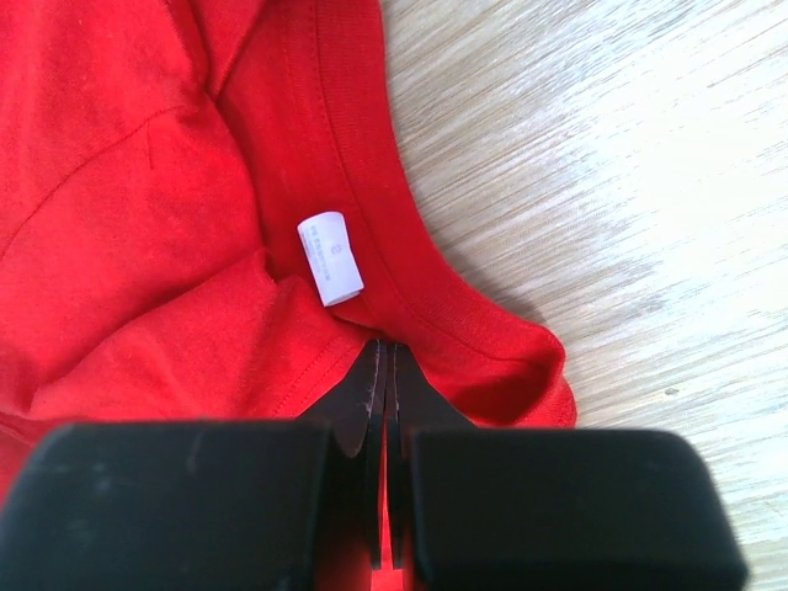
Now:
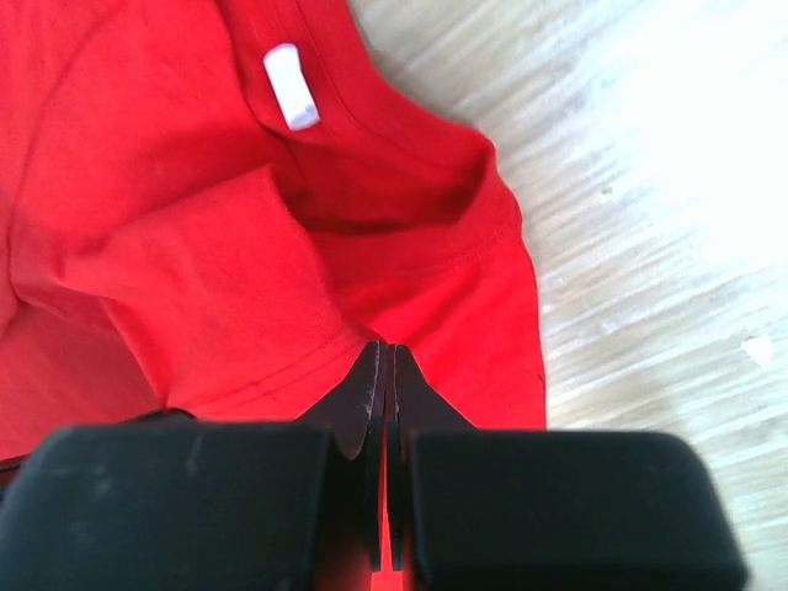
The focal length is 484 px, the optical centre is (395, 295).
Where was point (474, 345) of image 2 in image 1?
hidden
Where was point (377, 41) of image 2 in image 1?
[431, 210]
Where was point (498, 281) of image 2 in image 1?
hidden
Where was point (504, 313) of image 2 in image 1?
hidden
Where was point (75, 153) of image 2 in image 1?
[50, 279]
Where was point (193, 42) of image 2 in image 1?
[210, 189]
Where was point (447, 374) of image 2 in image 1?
hidden
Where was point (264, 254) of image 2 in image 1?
hidden
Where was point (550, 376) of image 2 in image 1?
hidden
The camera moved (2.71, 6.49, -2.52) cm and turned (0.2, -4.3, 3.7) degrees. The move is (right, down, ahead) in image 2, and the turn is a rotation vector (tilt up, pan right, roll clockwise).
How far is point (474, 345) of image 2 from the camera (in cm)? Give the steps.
Match in image 1: hidden, so can't triangulate
Depth by eye ≈ 20.8 cm
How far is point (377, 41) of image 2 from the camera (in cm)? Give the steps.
Match in image 1: (431, 210)
Lens distortion: small
Without the rotation = (431, 210) rotated by (-0.2, 4.3, -3.7) degrees = (462, 208)
Disparity in y = 208 − 41 = 167 px
Pixels from centre = 208 − 295 = -87 px
Depth = (focal length × move down − pixels from centre × move ahead) / disparity = (484 × 6.49 − (-87) × (-2.52)) / 167 = (3141.16 − 219.24) / 167 = 2921.92 / 167 = 17.5 cm
